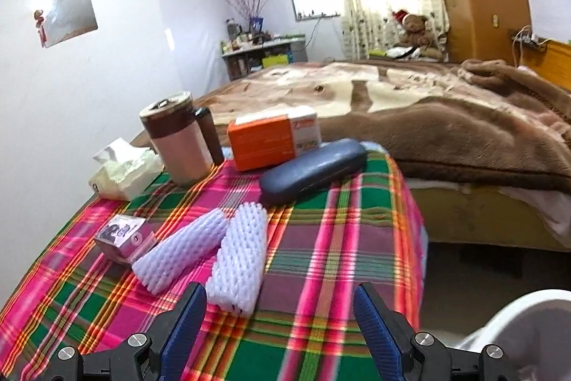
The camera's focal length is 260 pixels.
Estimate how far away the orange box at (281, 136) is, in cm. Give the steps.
Actual size ≈ 12.5 cm
Opposite edges: (231, 147), (319, 128)
Apparent size = √((319 − 231)² + (147 − 128)²) = 90 px
Depth = focal length × actual size / apparent size = 260 × 12.5 / 90 = 36.1 cm
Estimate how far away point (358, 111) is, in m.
0.73
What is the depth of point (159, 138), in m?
0.34
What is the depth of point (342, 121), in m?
0.56
